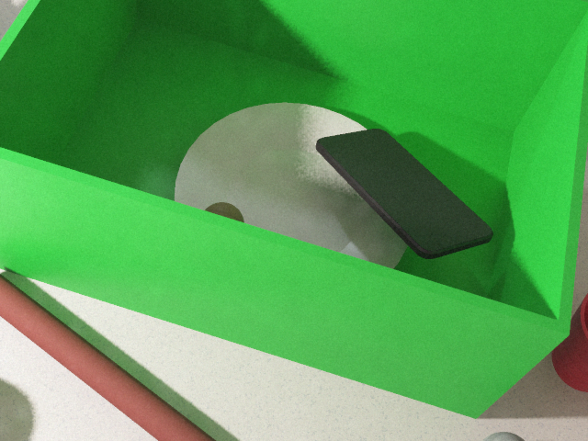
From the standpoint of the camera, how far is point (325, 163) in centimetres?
70.7

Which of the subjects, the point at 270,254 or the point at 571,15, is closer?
the point at 270,254

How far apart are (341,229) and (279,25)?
0.204m

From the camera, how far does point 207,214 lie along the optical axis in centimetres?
47.5

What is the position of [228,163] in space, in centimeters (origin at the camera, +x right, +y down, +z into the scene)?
(-5.8, -5.0, 68.8)

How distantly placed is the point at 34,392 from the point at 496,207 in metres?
0.422

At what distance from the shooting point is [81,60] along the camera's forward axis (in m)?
0.658

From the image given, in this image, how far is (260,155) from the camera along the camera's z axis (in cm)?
70.2

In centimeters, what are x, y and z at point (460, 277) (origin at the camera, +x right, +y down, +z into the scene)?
(14.2, 4.8, 66.9)

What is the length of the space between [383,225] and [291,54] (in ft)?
0.658

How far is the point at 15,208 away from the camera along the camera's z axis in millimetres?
526

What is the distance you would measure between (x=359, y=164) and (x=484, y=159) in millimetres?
149

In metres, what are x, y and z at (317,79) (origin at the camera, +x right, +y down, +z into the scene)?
(0.023, -0.137, 0.762)

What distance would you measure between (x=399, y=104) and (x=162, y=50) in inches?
9.24

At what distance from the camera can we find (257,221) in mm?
667

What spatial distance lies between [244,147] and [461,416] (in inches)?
11.53

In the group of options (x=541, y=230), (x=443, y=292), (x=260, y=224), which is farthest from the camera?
(x=260, y=224)

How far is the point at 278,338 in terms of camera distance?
585mm

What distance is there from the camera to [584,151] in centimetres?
53.9

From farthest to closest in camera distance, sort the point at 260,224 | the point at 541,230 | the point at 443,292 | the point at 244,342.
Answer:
the point at 260,224, the point at 244,342, the point at 541,230, the point at 443,292

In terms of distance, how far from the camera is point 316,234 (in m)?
0.668

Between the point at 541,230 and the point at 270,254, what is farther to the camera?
the point at 541,230
